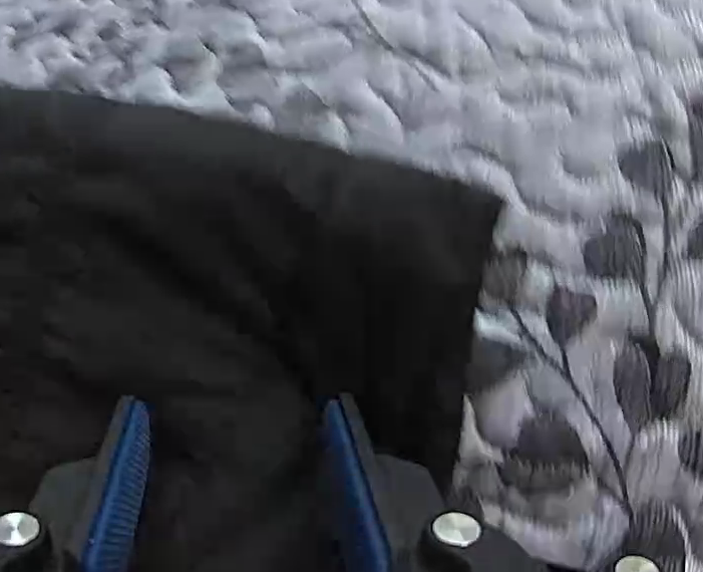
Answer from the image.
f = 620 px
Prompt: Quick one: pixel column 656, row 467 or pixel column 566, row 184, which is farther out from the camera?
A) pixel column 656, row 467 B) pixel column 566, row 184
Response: B)

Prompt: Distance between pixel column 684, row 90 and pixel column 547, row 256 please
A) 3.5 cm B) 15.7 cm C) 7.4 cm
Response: C)

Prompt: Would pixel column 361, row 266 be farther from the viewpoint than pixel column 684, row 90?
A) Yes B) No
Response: B)

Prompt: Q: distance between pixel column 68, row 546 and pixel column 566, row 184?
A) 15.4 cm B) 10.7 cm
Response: A)

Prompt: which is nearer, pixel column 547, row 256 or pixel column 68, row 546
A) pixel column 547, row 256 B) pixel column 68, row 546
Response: B)

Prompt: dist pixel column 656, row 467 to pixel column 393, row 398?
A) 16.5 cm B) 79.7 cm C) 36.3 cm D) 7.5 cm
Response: D)

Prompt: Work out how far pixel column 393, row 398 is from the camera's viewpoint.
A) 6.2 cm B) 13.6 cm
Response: B)

